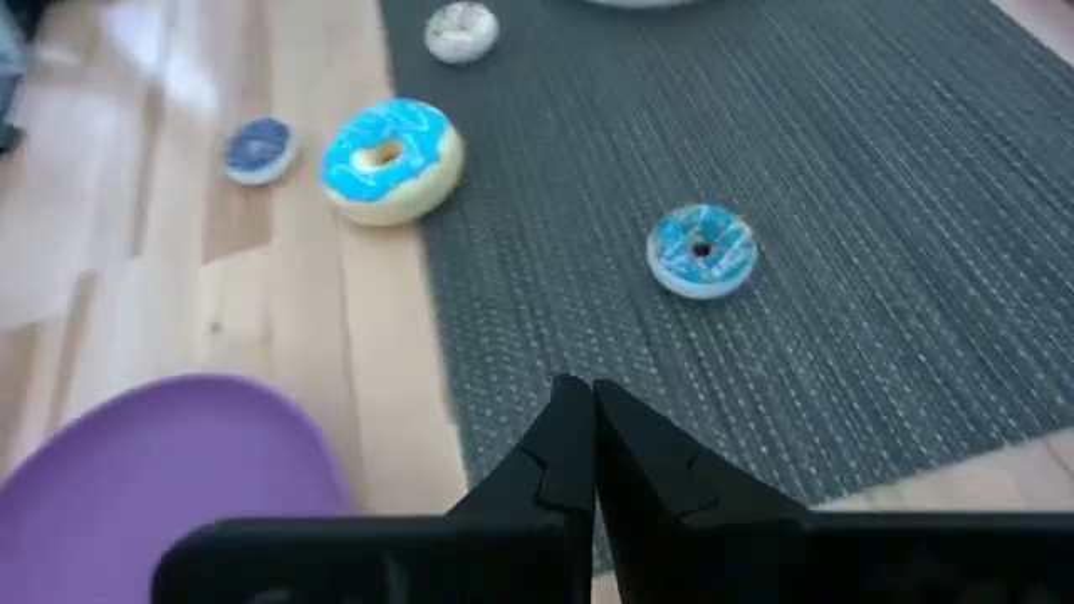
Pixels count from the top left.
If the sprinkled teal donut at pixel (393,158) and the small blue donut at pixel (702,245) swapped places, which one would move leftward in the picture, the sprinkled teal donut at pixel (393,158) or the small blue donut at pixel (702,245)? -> the small blue donut
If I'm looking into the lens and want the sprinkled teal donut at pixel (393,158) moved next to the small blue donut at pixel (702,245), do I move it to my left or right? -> left
